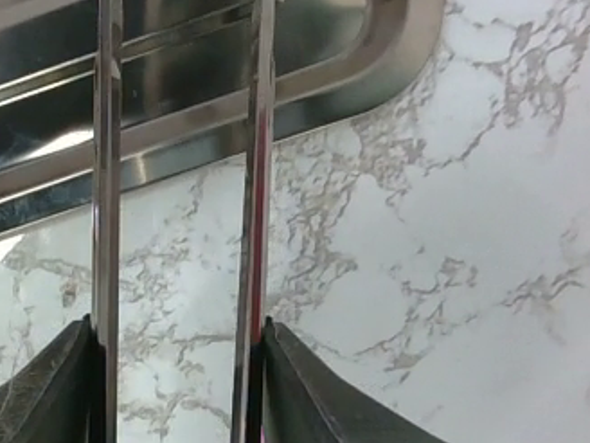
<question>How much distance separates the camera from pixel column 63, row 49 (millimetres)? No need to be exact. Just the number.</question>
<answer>215</answer>
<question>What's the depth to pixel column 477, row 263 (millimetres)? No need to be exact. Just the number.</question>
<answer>231</answer>
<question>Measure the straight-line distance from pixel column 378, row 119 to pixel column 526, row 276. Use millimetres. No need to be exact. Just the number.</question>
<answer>67</answer>
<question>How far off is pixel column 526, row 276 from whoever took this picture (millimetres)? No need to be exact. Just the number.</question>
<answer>232</answer>
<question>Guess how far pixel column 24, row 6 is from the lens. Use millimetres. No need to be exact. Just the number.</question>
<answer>214</answer>
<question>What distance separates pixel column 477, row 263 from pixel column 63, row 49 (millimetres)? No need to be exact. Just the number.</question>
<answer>146</answer>
